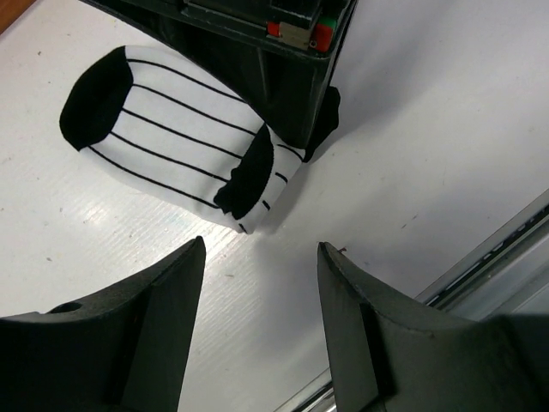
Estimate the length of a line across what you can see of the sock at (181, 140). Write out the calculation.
Actual span ≈ 14.8 cm
Edge pixels: (86, 71), (271, 206)
Span in pixels = sqrt((271 - 86)^2 + (206 - 71)^2) = 229 px
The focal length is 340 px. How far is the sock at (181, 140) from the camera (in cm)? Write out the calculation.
Distance from the camera = focal length * actual span / span in pixels = 340 * 14.8 / 229 = 22.0 cm
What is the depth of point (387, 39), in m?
0.20
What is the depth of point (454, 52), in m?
0.19
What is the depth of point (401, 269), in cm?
18.7
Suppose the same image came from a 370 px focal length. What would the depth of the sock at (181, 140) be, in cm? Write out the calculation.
Distance from the camera = focal length * actual span / span in pixels = 370 * 14.8 / 229 = 23.9 cm
